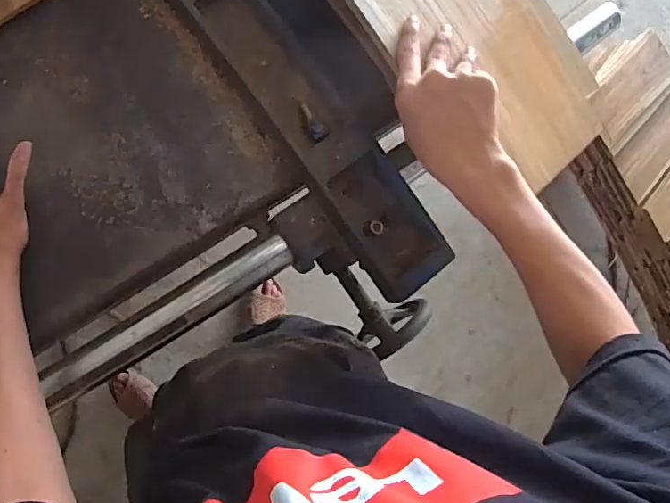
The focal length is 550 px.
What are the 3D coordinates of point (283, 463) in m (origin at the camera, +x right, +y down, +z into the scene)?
(-0.028, 0.134, 0.329)

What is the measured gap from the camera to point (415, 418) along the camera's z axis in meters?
0.374

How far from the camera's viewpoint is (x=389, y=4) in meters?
0.501

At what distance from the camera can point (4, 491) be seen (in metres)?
0.346

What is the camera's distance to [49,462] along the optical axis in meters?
0.390

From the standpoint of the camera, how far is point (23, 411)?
0.404 metres

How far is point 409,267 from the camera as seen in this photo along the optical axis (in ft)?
1.999

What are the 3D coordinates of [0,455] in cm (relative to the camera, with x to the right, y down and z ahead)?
(-26.4, 17.7, 36.7)

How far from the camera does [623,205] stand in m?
1.465

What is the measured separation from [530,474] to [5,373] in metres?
0.425

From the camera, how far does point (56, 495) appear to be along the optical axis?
0.370m

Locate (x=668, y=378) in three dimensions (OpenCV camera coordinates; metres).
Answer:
(0.228, 0.089, 0.314)

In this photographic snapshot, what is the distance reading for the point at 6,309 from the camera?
462 millimetres
